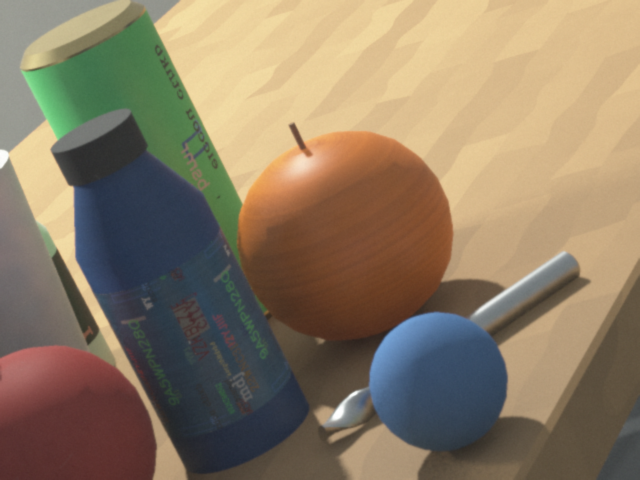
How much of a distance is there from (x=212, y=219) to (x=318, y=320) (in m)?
0.062

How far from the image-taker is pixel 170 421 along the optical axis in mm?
797

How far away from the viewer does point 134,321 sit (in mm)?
780

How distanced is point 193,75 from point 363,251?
57.5 centimetres

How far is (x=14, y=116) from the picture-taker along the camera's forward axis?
171.35 inches

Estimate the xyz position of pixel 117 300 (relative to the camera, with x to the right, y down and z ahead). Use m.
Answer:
(-0.067, 0.020, 0.779)

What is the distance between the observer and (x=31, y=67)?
34.65 inches

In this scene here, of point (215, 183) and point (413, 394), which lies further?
point (215, 183)

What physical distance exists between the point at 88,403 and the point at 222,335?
0.054 m

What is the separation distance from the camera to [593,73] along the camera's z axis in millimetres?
1023

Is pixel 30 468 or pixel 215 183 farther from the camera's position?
pixel 215 183

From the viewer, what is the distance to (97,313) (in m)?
1.025

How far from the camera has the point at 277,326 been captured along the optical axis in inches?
35.64

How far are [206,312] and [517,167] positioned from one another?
8.49 inches

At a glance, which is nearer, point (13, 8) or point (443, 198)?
point (443, 198)

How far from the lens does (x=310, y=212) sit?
812mm

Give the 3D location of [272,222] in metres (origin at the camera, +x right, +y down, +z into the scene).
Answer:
(-0.017, -0.006, 0.819)

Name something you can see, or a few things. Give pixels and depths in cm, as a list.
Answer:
- bottle (176,299): 77.5 cm
